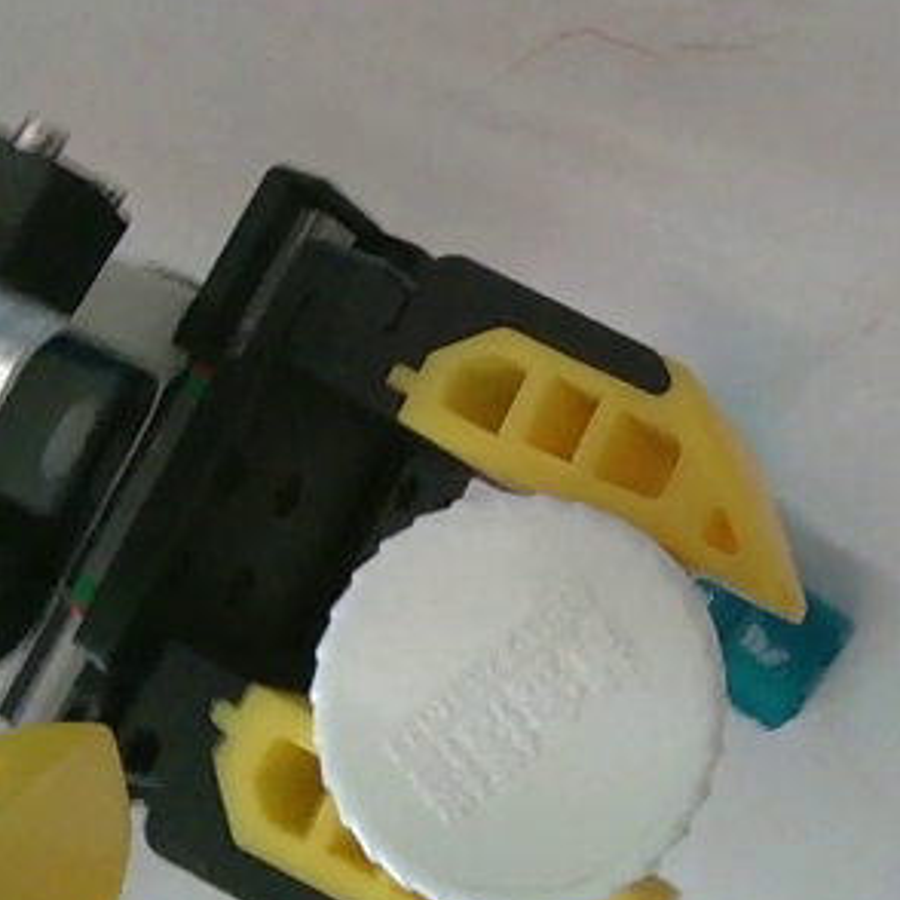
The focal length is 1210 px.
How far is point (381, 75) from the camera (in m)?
0.476
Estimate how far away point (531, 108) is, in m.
0.444
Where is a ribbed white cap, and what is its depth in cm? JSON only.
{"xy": [515, 717], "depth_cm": 11.6}
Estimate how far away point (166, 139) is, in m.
0.520
